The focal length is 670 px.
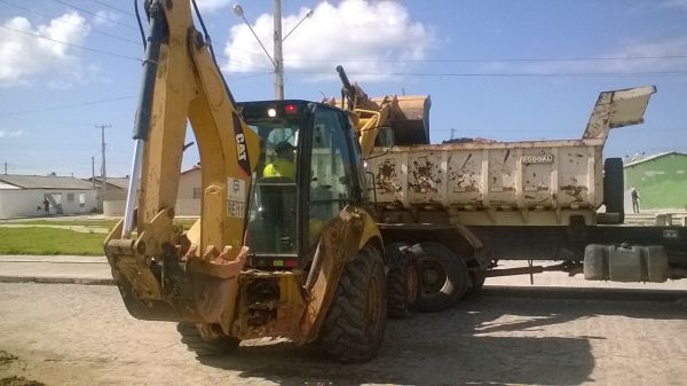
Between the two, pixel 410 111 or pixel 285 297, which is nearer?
pixel 285 297

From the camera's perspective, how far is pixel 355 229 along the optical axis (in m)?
6.79

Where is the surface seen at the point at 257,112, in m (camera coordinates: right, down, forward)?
(-0.87, -0.81, 6.79)

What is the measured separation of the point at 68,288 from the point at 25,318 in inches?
154

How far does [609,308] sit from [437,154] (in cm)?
359

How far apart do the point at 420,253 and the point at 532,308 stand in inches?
77.3

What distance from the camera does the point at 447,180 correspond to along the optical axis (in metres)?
10.9

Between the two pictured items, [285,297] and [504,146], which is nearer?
[285,297]

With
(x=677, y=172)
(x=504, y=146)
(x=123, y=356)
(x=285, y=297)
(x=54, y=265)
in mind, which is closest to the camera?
(x=285, y=297)

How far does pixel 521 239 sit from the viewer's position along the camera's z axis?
10820mm

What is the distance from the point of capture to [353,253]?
262 inches

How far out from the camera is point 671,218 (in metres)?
10.8

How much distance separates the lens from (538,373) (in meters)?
6.49

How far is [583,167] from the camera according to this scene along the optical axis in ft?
33.1

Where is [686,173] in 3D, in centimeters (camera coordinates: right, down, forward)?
(2412, -137, 4722)

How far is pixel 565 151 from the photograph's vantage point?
1018 centimetres

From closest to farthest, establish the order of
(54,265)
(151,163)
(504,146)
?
1. (151,163)
2. (504,146)
3. (54,265)

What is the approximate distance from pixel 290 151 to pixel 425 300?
4690 millimetres

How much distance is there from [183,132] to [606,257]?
7.06 metres

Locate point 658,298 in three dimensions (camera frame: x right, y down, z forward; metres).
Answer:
(5.34, 1.78, 11.36)

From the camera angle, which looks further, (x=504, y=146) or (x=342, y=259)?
(x=504, y=146)

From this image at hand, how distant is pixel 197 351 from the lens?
718cm

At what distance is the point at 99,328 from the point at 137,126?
5.18m
